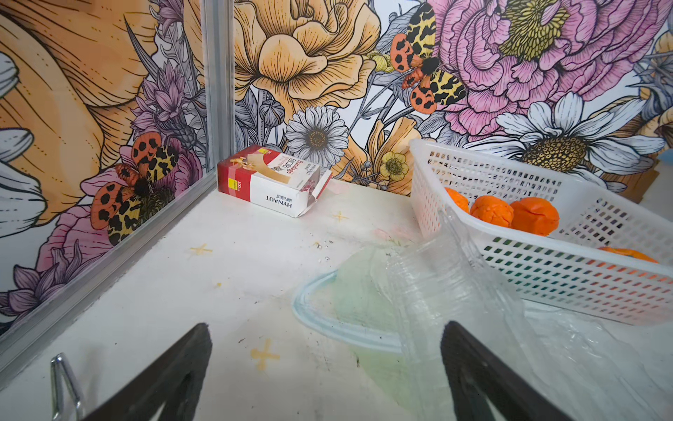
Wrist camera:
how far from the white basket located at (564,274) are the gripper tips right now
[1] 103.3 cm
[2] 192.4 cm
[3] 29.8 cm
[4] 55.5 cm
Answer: 3
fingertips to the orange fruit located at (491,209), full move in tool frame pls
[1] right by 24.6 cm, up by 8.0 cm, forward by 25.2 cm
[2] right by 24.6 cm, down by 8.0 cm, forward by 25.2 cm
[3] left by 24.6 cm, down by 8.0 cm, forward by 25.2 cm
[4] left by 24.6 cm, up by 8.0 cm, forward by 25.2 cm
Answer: 2
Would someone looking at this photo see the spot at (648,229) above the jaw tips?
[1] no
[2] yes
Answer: 2
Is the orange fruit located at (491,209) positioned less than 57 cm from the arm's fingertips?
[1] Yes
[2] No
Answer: 1
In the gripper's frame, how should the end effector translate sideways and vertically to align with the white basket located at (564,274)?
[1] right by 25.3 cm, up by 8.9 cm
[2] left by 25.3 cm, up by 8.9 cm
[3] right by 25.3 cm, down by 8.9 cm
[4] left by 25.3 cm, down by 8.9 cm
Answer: 3
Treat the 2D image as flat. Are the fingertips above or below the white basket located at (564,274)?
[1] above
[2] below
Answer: 2
